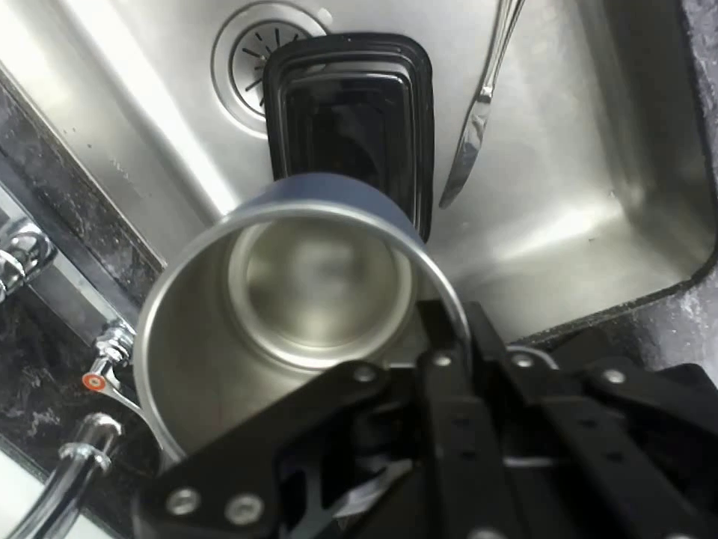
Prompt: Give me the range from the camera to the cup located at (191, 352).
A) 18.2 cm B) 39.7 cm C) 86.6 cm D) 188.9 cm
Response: A

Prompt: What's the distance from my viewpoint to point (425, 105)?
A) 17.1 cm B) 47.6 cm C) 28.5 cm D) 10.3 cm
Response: B

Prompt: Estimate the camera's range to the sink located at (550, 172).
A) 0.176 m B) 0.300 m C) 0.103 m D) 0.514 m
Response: D

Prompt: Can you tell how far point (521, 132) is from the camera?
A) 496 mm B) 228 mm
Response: A

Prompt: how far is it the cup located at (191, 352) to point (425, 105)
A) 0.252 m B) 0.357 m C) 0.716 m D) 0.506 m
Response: B

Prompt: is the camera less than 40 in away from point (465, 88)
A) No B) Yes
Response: B

